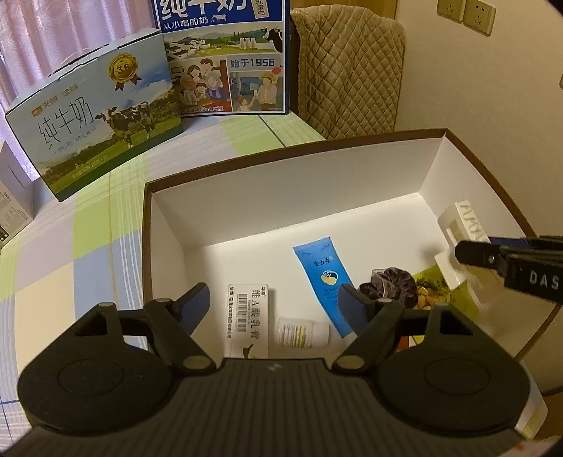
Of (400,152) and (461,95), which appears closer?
(400,152)

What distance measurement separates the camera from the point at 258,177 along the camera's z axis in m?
0.240

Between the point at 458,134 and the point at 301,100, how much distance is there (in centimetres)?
47.1

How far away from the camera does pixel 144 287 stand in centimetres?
15.4

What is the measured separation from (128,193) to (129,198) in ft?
0.043

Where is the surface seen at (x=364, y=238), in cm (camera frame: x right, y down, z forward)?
(10.8, 1.8, 30.4)

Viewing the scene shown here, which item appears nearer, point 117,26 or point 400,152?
point 400,152

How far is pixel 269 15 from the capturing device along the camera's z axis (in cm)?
31.3

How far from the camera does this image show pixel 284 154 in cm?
23.0

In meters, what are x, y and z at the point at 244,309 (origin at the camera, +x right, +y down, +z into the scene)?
(-0.028, 0.079, 0.232)

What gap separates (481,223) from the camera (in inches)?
9.37

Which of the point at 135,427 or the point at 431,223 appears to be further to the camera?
the point at 431,223

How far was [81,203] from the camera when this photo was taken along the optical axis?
0.350 meters

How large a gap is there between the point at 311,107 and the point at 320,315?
494mm

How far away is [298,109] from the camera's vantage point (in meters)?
0.576

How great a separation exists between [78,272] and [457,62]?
0.925 metres

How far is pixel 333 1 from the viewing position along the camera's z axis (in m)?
0.454

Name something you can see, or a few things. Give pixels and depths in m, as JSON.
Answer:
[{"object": "dark scrunchie", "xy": [388, 281], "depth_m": 0.237}, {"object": "blue tube", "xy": [322, 277], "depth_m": 0.270}]
